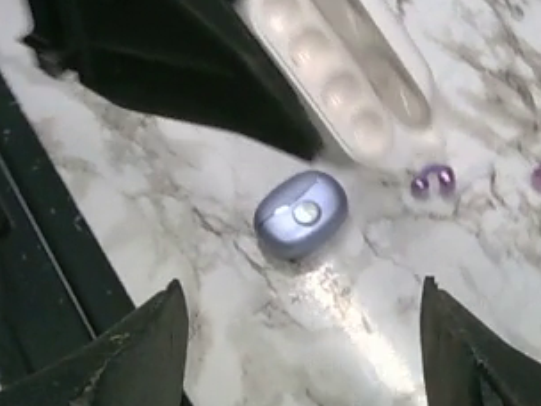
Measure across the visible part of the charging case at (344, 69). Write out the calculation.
Physical span ≈ 3.7 cm
Endpoints: (302, 99), (403, 29)
Span in pixels = sqrt((403 - 302)^2 + (99 - 29)^2) = 123 px
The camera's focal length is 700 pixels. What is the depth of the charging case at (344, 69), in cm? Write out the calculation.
Distance = focal length * physical span / span in pixels = 700 * 3.7 / 123 = 21.1 cm
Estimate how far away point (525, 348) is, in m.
0.414
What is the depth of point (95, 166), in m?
0.507
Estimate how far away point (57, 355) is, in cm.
44.1
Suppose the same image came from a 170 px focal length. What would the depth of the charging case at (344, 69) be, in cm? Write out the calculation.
Distance = focal length * physical span / span in pixels = 170 * 3.7 / 123 = 5.1 cm
